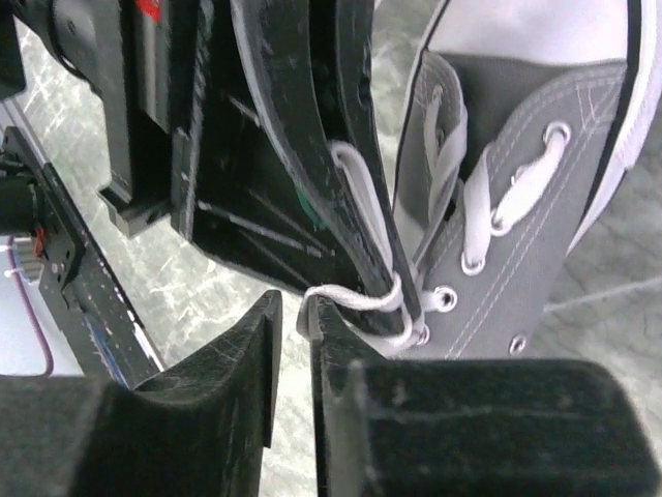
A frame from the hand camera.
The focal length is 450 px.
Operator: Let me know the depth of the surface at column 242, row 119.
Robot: 12.8 centimetres
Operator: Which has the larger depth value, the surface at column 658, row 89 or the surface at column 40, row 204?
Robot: the surface at column 40, row 204
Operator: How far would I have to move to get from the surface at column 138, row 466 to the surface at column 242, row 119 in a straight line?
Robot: 10.5 centimetres
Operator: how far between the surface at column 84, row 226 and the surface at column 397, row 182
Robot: 35.3 centimetres
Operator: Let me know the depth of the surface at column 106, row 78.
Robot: 11.2 centimetres
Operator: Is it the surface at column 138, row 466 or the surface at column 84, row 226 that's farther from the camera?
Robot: the surface at column 84, row 226
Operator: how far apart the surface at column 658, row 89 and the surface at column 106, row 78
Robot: 16.6 centimetres
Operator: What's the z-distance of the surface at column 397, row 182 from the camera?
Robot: 20.0 centimetres
